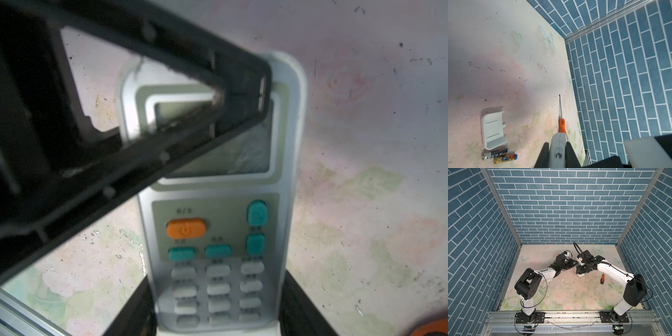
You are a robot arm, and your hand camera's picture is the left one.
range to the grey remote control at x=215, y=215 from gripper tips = 4.1 centimeters
